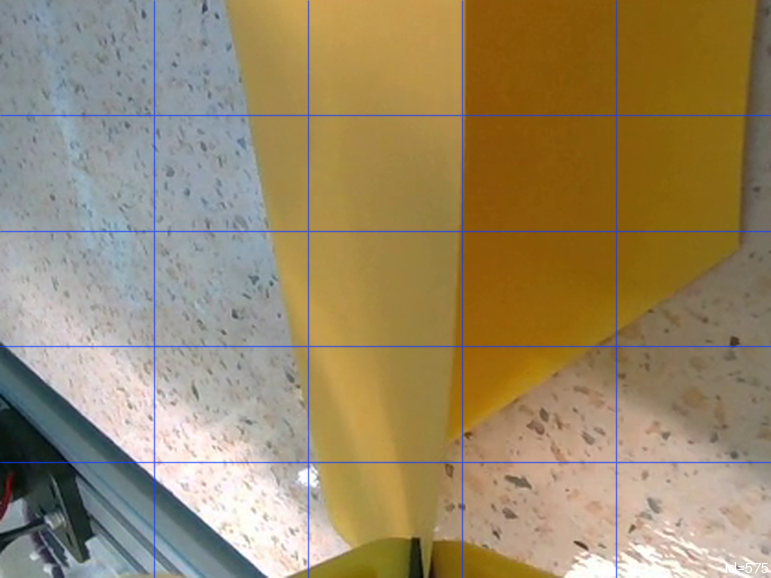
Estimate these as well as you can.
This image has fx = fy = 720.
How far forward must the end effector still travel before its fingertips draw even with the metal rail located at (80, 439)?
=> Approx. 214 mm.
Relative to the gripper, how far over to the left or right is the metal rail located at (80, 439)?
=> Left by 163 mm.
